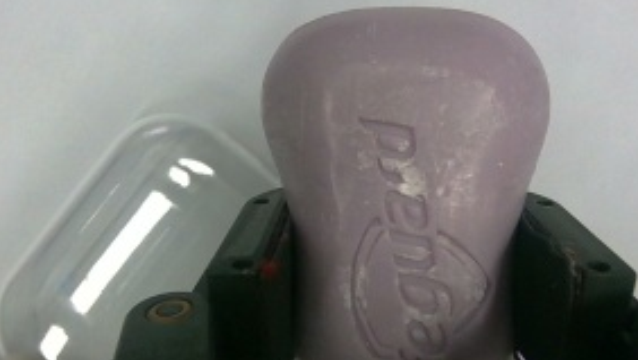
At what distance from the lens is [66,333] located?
169 mm

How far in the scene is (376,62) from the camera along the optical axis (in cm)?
7.1

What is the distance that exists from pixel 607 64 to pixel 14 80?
20.2cm

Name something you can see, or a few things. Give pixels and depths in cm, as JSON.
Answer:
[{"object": "lilac soap bar", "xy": [406, 236], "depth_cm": 7.0}]

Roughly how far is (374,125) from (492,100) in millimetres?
17

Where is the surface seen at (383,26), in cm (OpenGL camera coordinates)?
(1.0, 2.3, -7.5)

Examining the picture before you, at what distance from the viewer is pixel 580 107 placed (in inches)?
6.23

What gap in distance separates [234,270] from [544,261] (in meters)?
0.046

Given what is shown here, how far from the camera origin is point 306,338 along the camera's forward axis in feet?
0.251

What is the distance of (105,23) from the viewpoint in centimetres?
17.9

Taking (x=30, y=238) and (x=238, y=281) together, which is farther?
(x=30, y=238)

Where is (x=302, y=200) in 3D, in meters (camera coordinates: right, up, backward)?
(-0.002, -0.003, -0.076)

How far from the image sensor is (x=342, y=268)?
0.072 m

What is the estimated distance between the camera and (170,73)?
175 mm

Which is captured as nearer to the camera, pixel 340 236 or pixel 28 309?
pixel 340 236

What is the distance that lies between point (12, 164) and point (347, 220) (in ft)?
0.503

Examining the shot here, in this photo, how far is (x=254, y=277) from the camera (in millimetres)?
66

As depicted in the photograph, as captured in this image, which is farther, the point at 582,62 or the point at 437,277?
the point at 582,62
